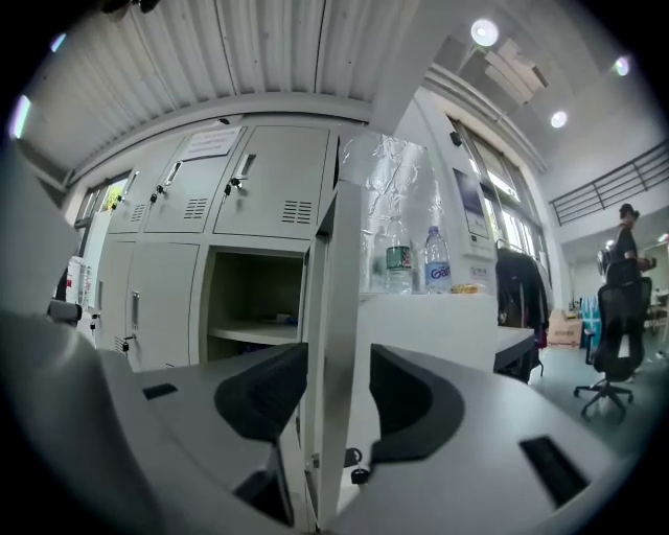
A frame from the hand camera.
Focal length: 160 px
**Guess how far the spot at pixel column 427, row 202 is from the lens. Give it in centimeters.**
48.9 centimeters

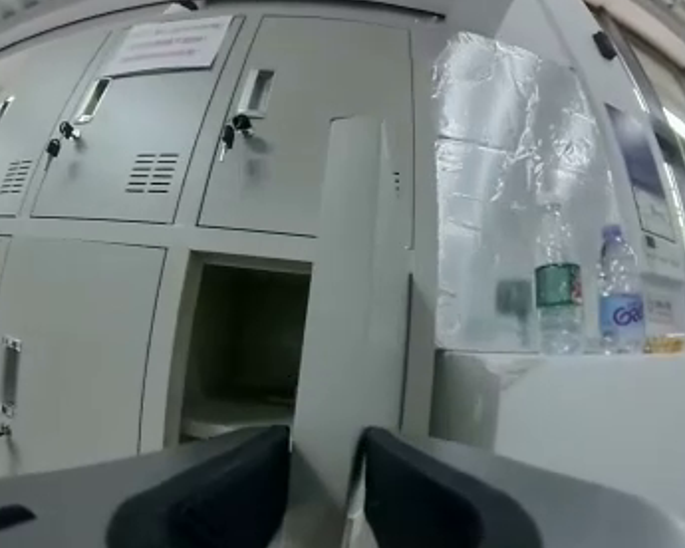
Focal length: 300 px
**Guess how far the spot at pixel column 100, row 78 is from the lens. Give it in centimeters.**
37.7 centimeters

